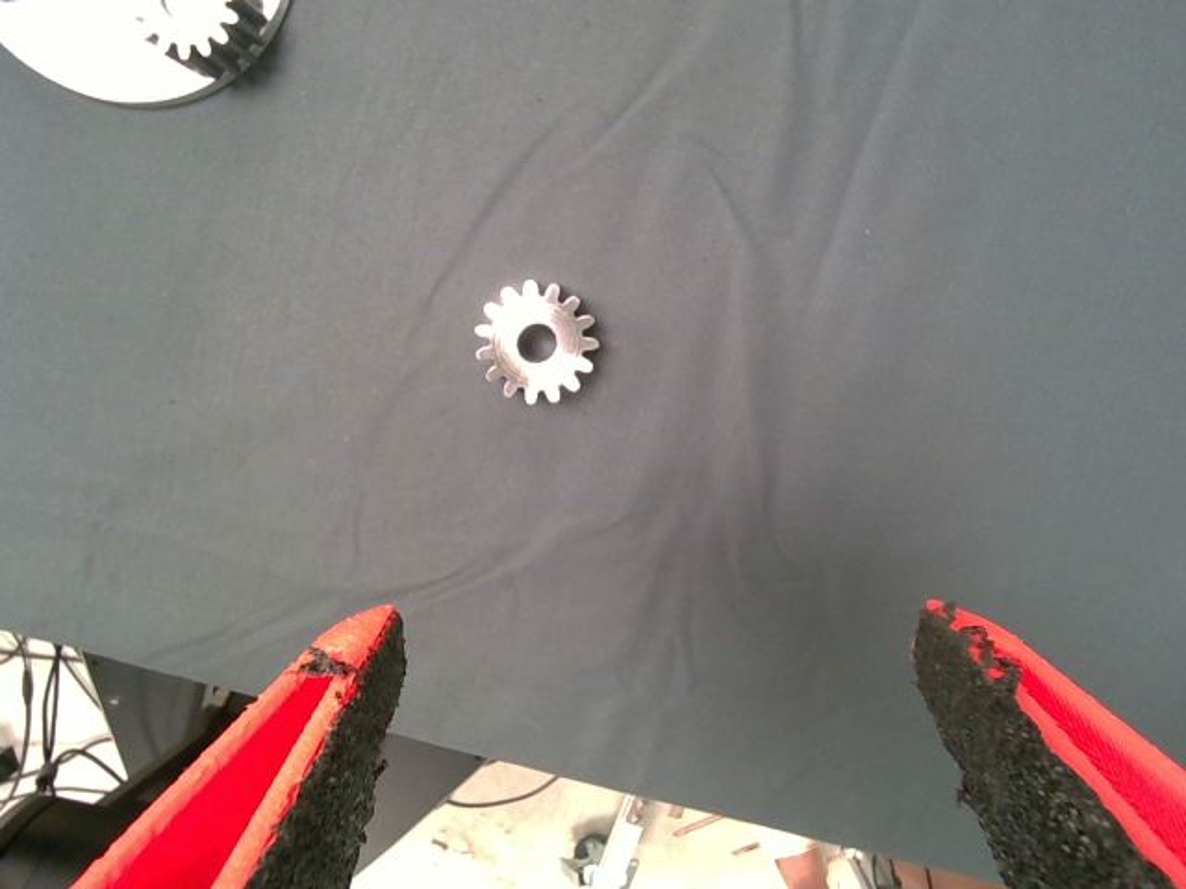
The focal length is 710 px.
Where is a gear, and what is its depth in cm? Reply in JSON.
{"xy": [516, 315], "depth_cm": 29.4}
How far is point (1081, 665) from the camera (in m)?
0.36
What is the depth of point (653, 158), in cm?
31.3
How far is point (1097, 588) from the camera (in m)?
0.35
